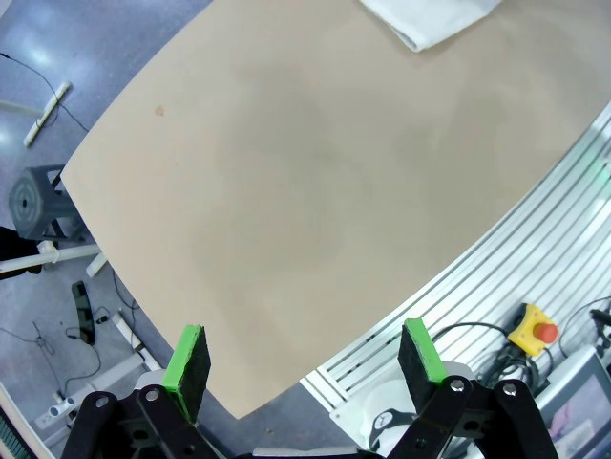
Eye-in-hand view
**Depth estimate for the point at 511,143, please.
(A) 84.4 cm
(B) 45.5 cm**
(B)

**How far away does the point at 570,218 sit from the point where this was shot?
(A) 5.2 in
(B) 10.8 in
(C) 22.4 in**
(C)

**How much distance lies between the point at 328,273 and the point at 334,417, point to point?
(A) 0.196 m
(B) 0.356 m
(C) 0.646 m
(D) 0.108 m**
(B)

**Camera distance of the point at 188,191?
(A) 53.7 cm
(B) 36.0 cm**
(A)

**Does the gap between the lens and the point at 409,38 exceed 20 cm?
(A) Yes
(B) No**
(A)

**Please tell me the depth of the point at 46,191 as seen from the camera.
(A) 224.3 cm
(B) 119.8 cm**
(B)

